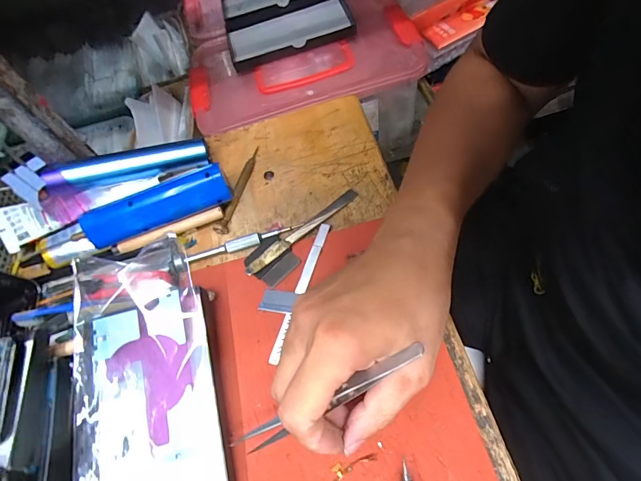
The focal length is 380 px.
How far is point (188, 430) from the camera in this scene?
0.857 feet

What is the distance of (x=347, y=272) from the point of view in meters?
0.23

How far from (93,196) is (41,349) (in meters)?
0.15

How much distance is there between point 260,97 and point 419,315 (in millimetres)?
380

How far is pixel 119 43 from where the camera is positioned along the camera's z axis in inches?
27.02

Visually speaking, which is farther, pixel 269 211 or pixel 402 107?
pixel 402 107

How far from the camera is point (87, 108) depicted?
0.60 metres

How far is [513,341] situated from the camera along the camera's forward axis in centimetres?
41.7

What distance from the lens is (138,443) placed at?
0.845 ft

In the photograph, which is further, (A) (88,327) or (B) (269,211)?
(B) (269,211)

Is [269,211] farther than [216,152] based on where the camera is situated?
No

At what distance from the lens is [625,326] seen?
300 millimetres

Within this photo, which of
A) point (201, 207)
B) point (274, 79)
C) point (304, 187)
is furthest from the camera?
point (274, 79)

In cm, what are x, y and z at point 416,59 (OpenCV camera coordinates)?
(11.9, -22.4, 46.5)

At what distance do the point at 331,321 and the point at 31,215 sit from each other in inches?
13.08

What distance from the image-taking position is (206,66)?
0.54 meters

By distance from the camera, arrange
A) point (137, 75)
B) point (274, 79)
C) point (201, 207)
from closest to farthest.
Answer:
point (201, 207) < point (274, 79) < point (137, 75)

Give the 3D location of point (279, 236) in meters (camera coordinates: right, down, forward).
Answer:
(-0.037, -0.004, 0.343)

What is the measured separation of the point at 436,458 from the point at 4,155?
0.46m

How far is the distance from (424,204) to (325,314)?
4.00 inches

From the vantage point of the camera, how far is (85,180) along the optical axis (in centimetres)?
35.1

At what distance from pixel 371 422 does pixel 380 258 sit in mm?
94

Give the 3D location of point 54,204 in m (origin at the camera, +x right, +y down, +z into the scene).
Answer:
(-0.266, -0.036, 0.376)
